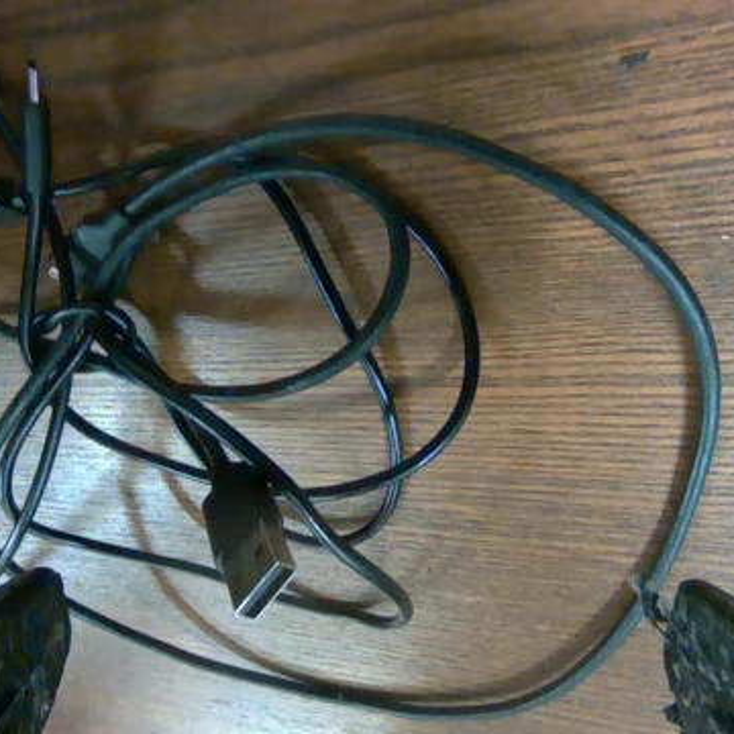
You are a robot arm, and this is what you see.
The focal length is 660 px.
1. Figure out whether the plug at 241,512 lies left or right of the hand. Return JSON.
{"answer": "left"}
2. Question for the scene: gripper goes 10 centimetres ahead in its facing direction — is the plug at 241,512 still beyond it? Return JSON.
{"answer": false}
